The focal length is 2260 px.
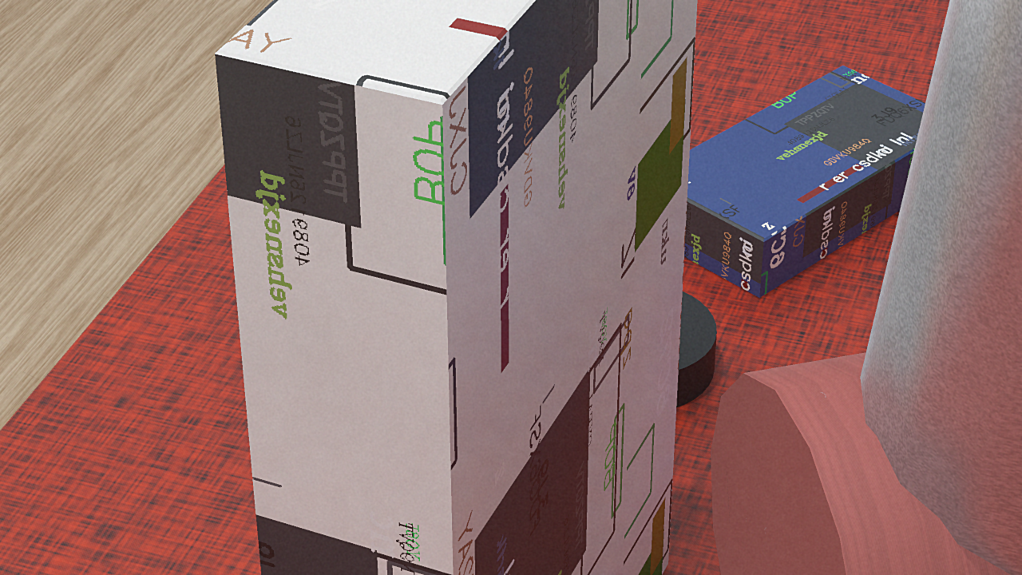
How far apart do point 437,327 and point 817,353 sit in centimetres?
40.0

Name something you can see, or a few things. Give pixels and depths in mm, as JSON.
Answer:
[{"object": "box", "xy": [799, 179], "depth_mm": 979}]

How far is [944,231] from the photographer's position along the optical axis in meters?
0.463

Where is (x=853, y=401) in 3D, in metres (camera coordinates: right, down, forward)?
(0.080, 0.027, 0.527)

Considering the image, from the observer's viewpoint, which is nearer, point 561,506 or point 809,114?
point 561,506

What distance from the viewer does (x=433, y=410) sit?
1.874ft

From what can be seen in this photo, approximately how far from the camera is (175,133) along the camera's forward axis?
2692 millimetres

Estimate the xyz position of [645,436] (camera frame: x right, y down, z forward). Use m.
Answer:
(0.045, 0.050, 0.752)

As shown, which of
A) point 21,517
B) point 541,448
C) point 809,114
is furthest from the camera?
point 809,114

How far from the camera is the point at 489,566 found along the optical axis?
62.9 cm

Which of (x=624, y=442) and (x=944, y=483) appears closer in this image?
(x=944, y=483)

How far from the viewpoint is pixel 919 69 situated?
1.117 m

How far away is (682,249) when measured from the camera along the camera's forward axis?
740mm

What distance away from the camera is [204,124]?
106.67 inches

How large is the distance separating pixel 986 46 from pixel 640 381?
0.314 m

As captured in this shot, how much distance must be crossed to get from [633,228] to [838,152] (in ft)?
1.097

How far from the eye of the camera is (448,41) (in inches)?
21.25

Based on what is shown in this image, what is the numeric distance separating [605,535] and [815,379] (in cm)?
21.0
